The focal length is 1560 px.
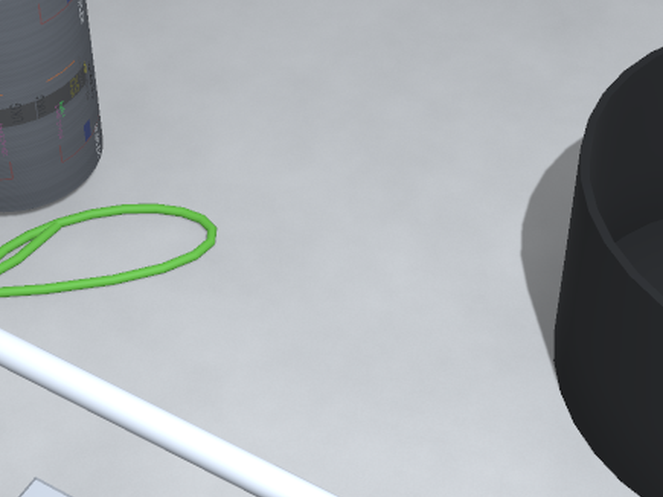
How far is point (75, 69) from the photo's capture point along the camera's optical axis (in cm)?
59.6

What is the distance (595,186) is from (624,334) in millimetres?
84

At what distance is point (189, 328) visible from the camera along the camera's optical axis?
59.1 centimetres

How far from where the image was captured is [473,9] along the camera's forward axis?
726 mm

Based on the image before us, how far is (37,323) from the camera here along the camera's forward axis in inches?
23.29

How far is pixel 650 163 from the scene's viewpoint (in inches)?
23.61

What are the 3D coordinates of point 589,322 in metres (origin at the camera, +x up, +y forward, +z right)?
(-0.025, 0.525, 0.086)

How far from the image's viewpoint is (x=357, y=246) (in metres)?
0.62

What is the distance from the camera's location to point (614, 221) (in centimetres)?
60.9

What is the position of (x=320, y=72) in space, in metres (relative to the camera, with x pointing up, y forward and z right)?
(0.078, 0.694, -0.005)

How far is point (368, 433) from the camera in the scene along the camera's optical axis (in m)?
0.56

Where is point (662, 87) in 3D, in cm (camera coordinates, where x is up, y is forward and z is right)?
(5.9, 57.2, 12.0)

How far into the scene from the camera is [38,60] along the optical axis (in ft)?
1.89
